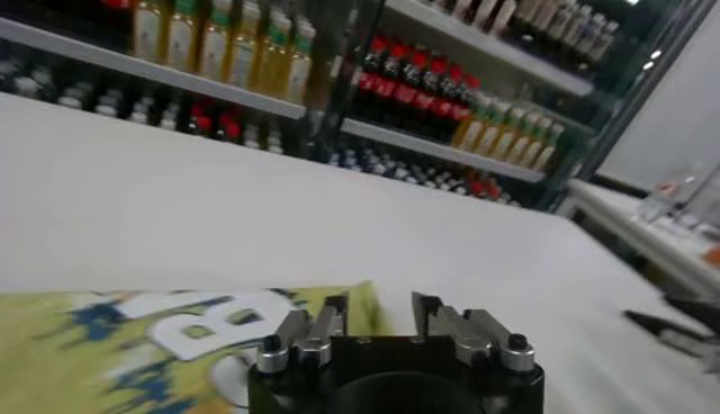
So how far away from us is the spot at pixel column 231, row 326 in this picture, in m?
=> 0.264 meters, roughly.
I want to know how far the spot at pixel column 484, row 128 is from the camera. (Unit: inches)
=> Depth: 50.4 inches.
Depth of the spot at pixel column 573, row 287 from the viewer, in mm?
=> 560 millimeters, roughly.
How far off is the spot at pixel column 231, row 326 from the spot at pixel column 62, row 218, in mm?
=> 173 millimeters
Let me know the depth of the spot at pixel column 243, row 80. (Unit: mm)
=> It's 959 millimeters away.
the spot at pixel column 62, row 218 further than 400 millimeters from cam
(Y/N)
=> N.
